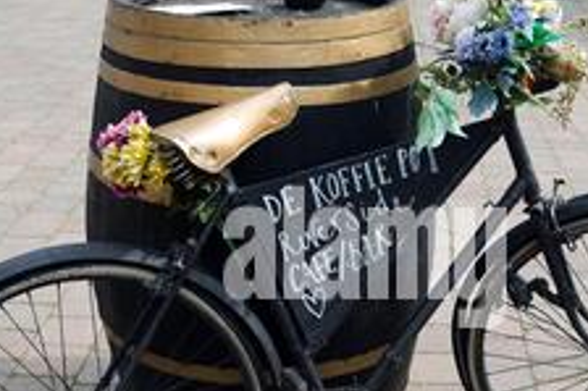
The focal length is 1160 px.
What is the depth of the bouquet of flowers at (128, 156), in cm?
247.3
